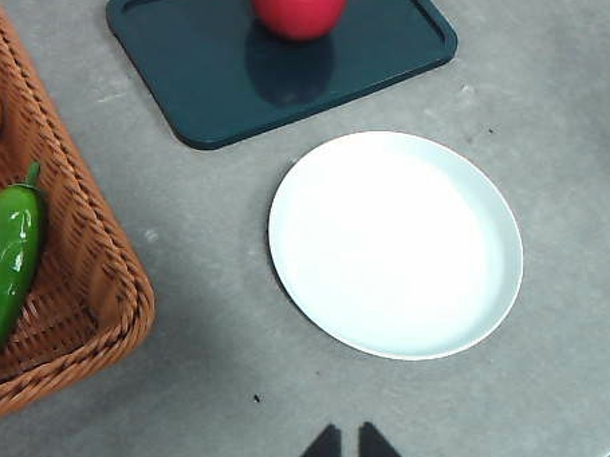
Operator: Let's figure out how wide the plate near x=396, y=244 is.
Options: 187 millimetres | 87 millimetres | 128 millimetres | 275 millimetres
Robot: 187 millimetres
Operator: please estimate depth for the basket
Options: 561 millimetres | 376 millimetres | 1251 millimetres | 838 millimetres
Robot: 376 millimetres
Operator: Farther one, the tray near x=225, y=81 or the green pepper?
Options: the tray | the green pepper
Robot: the tray
